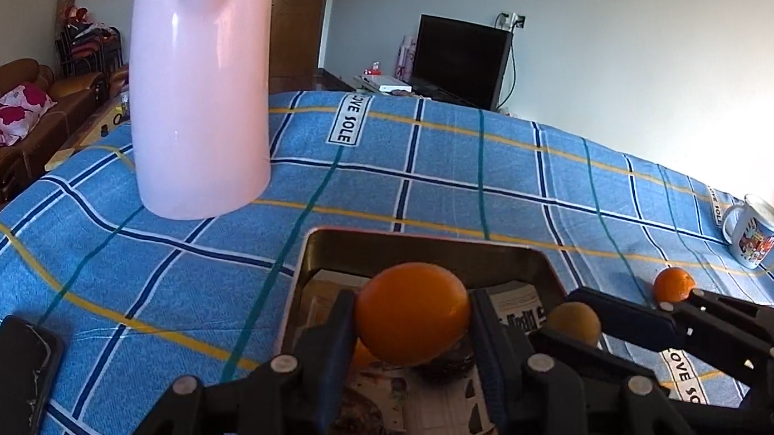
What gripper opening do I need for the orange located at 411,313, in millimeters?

37

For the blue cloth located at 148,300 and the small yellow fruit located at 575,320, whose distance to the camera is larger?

blue cloth

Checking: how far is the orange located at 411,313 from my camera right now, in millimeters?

99

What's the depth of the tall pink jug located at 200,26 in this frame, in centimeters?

17.3

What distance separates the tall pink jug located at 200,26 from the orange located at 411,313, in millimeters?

225

